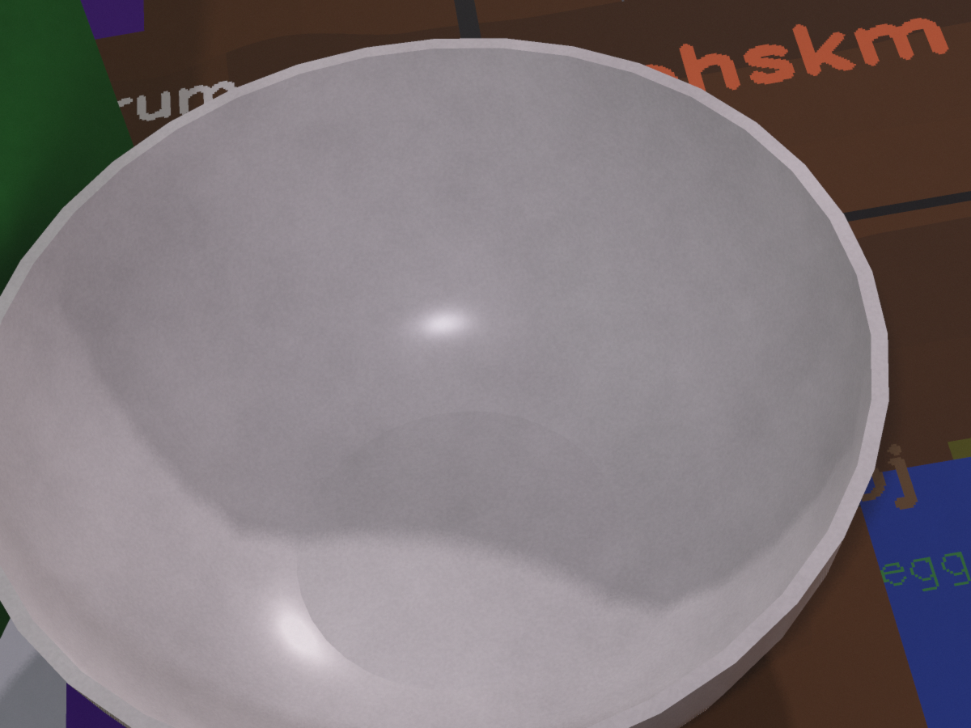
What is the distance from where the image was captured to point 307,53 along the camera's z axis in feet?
1.677

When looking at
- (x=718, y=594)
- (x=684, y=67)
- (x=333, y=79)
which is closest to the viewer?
(x=718, y=594)

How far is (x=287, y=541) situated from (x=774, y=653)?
0.346ft

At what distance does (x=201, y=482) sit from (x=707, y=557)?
4.29 inches

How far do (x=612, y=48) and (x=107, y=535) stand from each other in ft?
0.643

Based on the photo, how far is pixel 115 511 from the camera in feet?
1.284

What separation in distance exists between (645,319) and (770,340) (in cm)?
3.5

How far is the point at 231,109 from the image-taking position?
0.405 m

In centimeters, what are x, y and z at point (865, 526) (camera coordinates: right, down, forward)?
(8.0, 3.4, 40.2)

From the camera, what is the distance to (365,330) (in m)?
0.431

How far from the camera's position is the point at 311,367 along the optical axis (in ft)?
1.404

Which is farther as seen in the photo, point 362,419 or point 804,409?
point 362,419

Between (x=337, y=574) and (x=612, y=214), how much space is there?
9.7cm

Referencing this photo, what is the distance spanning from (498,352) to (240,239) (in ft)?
0.206

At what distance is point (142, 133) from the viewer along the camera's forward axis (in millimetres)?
500

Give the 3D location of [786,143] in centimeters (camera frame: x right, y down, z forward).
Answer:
(7.4, -5.4, 47.1)

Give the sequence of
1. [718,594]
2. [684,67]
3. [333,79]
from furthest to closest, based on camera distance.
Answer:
[684,67] > [333,79] > [718,594]

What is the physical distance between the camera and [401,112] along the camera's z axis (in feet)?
1.367

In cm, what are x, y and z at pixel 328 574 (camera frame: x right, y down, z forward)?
(-3.3, 4.4, 40.4)

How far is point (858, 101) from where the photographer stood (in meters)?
0.477

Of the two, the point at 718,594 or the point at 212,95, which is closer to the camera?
the point at 718,594

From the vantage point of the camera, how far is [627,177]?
411 mm

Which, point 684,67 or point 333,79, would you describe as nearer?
point 333,79
